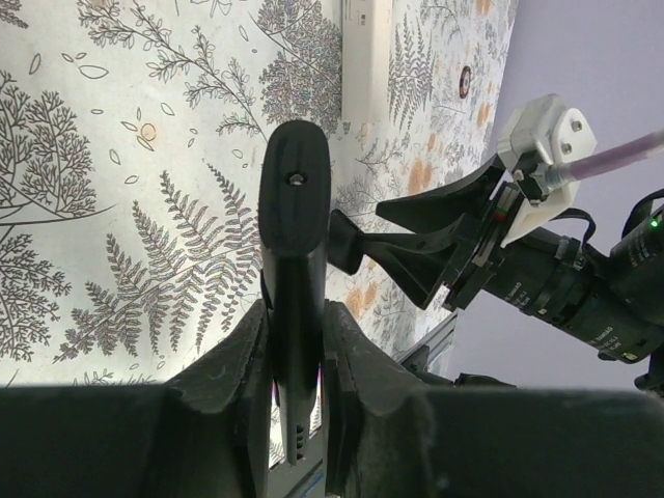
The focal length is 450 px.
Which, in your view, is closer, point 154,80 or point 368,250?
point 154,80

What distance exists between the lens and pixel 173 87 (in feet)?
0.628

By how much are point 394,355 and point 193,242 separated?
0.416 meters

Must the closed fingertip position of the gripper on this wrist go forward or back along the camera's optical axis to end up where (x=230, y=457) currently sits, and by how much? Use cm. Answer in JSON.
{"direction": "back", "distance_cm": 9.5}

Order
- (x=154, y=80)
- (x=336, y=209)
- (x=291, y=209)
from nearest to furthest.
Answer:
(x=291, y=209) < (x=154, y=80) < (x=336, y=209)

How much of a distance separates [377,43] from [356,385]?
0.893 ft

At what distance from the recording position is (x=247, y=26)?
22.3 cm

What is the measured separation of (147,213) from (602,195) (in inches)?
30.85

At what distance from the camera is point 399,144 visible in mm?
437

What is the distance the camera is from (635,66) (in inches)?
28.60

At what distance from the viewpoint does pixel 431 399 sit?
0.110 ft

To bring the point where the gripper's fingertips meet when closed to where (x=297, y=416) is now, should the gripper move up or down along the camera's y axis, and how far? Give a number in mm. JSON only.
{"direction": "down", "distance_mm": 30}

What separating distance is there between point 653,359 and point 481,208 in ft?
0.476

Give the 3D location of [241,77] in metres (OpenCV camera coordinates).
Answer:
(-0.047, -0.088, 0.227)

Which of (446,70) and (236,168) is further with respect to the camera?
(446,70)

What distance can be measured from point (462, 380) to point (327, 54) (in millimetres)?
458

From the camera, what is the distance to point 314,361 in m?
0.115

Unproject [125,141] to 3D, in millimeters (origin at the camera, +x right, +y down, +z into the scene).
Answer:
(-84, -43, 176)

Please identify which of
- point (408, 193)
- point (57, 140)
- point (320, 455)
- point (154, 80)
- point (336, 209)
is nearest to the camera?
point (57, 140)

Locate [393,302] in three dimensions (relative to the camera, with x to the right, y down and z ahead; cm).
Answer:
(7.1, 6.3, 52.7)

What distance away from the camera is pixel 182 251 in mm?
217

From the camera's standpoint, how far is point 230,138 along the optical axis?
0.753 feet

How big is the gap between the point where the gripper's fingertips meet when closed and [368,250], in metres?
0.217

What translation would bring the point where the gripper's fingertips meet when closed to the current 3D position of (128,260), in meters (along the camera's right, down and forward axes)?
(-0.079, -0.015, 0.041)

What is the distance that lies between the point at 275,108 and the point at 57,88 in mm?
127

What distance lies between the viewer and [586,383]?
2.647 ft
